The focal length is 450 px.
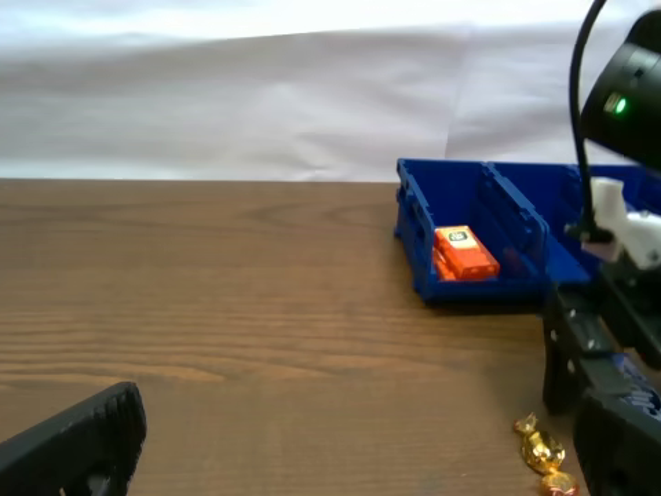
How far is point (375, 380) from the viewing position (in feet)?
1.06

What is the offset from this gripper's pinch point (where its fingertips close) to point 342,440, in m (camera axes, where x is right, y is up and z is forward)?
(0.003, -0.085, 0.185)

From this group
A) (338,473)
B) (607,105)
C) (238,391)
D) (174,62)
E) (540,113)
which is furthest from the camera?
(540,113)

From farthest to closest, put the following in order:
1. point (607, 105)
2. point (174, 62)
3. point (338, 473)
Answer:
point (174, 62) > point (338, 473) > point (607, 105)

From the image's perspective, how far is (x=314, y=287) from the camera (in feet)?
1.37

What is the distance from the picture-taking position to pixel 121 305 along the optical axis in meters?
0.39

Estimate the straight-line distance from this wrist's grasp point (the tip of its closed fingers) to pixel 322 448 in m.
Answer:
0.20

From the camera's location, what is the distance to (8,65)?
0.54m

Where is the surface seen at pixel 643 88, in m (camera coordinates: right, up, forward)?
(0.137, 0.070, 0.188)

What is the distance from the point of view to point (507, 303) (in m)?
0.40

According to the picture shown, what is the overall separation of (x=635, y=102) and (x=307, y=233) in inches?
13.97

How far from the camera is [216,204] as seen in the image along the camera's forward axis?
21.92 inches

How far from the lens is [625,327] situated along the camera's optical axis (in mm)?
221

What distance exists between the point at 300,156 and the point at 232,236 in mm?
171

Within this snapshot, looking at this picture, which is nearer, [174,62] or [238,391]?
[238,391]

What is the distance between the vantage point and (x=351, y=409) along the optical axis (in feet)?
0.99

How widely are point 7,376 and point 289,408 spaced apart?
0.20 metres

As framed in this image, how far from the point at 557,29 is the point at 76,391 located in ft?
2.03

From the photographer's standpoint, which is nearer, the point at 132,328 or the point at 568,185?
the point at 132,328

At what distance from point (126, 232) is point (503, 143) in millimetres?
490

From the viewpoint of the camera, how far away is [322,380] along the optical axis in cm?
32.2

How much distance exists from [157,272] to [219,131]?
23.2 cm

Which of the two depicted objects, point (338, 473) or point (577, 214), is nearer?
point (338, 473)

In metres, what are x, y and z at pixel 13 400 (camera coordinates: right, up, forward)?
(-0.210, -0.101, 0.302)

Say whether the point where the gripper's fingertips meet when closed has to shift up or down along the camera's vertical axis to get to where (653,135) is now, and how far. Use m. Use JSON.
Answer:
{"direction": "up", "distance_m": 0.086}

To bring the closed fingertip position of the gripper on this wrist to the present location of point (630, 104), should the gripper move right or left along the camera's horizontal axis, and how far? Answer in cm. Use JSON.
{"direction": "right", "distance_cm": 12.9}

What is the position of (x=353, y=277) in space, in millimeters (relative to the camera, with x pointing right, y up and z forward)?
(23, -29, 433)
